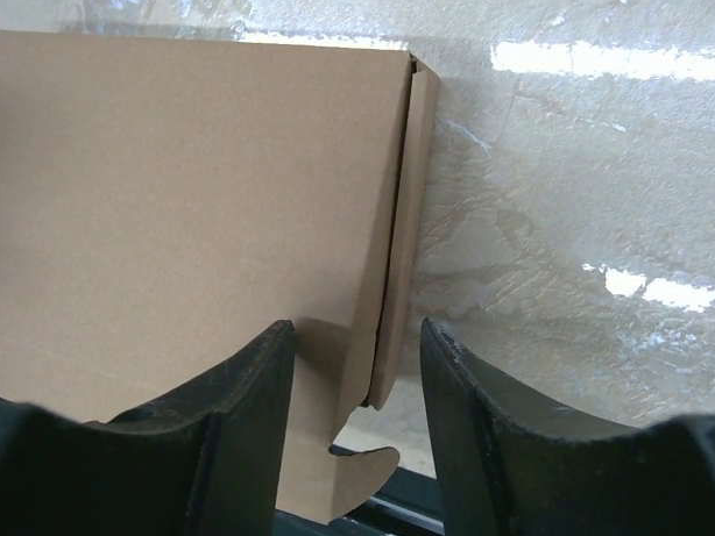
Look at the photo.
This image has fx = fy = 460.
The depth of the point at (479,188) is 0.179 metres.
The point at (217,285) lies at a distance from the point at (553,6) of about 0.150 metres.
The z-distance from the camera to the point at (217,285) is 0.163 metres.
